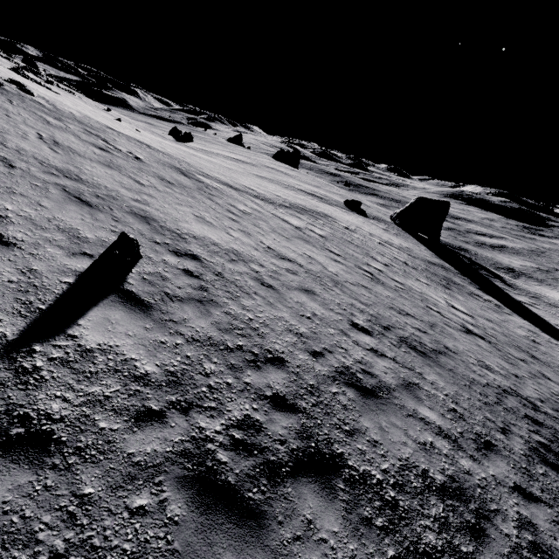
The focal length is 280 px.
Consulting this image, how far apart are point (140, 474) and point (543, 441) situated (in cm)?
1101

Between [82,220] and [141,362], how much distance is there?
15.5 ft

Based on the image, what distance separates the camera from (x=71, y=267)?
5742mm

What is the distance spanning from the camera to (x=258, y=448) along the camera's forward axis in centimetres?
446

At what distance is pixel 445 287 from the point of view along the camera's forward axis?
20672 mm

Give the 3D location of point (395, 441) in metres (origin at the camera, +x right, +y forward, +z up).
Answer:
(2.40, 5.80, -3.36)

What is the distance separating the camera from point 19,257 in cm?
533

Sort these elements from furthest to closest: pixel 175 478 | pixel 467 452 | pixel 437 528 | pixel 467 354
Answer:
pixel 467 354, pixel 467 452, pixel 437 528, pixel 175 478

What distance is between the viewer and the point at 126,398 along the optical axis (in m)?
4.12

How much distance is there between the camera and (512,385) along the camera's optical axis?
10.7m

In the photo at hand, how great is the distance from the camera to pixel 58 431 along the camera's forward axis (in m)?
3.44

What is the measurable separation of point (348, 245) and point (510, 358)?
10.1m

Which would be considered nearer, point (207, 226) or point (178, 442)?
point (178, 442)

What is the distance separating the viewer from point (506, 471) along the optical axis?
651 centimetres

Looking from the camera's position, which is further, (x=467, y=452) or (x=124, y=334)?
(x=467, y=452)

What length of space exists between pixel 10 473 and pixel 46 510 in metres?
0.56

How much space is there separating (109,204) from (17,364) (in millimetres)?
6142

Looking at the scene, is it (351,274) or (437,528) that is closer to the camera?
(437,528)

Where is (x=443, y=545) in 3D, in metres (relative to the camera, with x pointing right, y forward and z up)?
(2.61, 4.45, -4.23)

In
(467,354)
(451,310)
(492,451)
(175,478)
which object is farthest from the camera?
(451,310)

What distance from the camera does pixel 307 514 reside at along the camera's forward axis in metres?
4.00

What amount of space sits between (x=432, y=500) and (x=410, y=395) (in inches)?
101

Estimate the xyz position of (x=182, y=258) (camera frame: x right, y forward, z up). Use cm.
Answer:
(-279, 800, 59)
